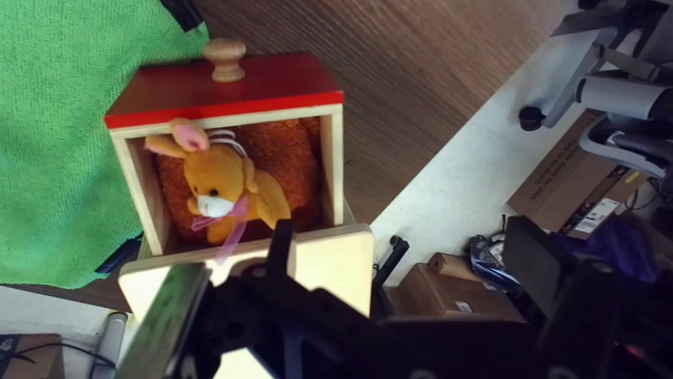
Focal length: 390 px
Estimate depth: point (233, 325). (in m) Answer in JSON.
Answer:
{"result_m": 0.104}
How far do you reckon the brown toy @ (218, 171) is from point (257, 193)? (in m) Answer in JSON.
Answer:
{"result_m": 0.029}
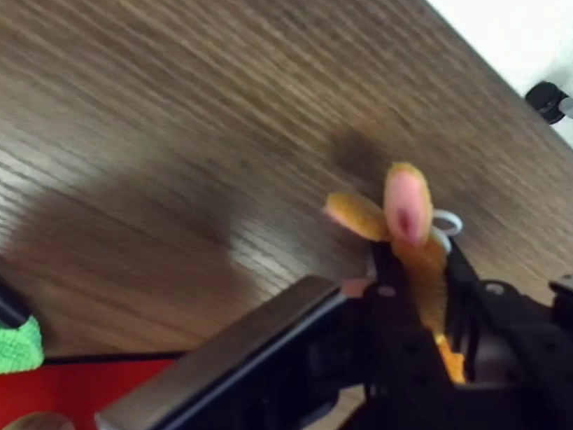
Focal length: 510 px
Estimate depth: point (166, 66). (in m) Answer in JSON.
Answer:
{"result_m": 0.138}
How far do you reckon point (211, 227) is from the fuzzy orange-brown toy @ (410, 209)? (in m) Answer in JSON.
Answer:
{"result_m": 0.066}
